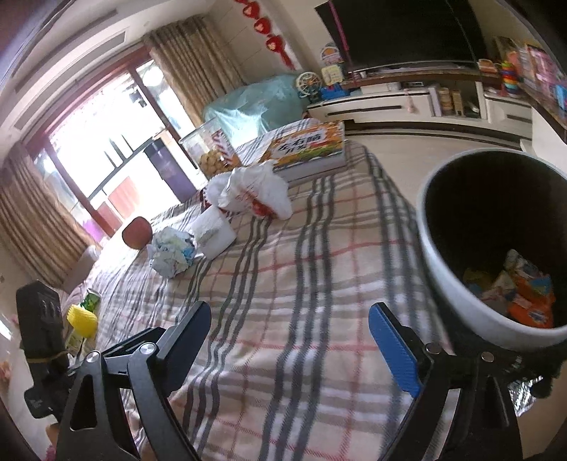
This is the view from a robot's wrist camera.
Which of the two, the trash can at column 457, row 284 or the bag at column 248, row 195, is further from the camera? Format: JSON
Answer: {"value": "bag"}
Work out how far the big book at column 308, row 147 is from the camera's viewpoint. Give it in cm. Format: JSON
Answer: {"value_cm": 33.2}
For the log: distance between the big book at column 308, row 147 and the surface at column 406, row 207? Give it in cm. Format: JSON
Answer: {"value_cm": 21.2}
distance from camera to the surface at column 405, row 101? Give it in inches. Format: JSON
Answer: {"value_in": 43.3}
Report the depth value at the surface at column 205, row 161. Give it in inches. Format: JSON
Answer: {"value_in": 17.1}
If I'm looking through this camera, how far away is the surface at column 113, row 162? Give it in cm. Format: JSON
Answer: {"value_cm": 256.0}
